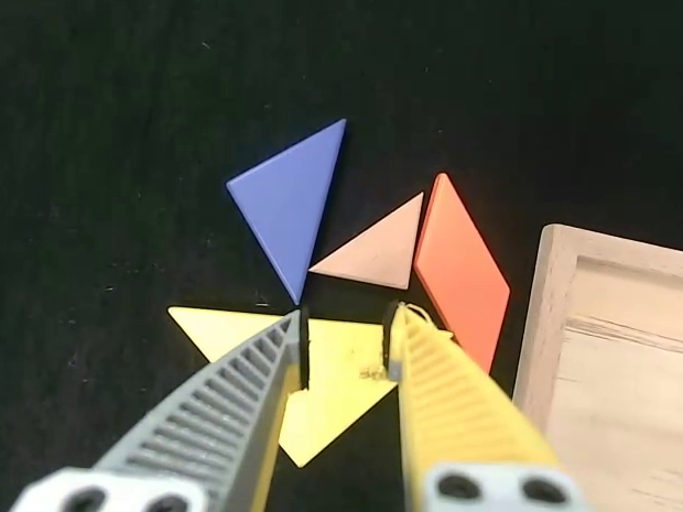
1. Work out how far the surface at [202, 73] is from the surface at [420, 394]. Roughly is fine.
133 millimeters
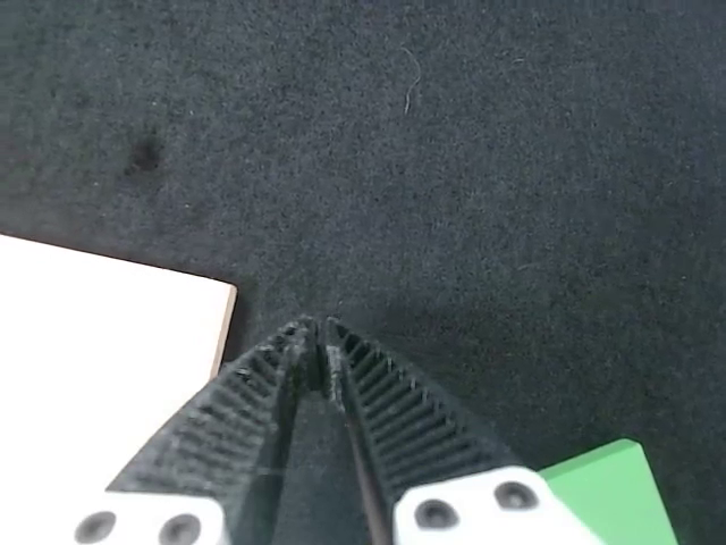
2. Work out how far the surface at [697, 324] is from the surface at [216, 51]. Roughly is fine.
171 millimeters
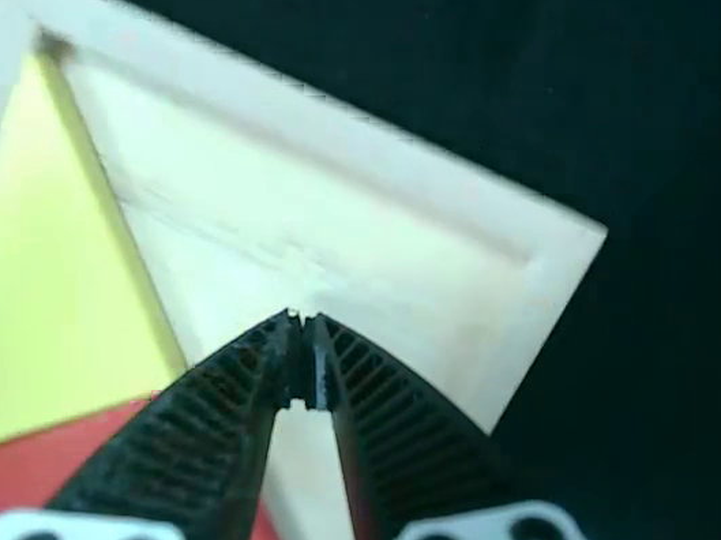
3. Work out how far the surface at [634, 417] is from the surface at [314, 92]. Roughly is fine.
100 millimeters
